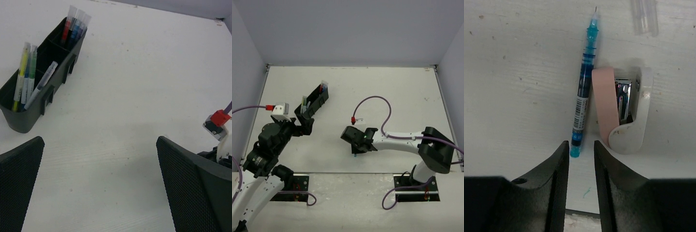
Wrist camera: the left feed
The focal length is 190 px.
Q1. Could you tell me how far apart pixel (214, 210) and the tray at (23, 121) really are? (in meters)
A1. Roughly 0.292 m in a straight line.

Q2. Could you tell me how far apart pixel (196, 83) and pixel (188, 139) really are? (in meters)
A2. Roughly 0.202 m in a straight line.

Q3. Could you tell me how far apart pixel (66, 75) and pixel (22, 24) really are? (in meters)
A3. Roughly 0.193 m in a straight line.

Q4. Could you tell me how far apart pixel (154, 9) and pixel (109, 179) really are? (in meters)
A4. Roughly 0.619 m in a straight line.

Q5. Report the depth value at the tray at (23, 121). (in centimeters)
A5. The camera is 29.6 cm from the tray at (23, 121).

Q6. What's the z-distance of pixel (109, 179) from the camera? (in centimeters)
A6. Maybe 37.4 cm.

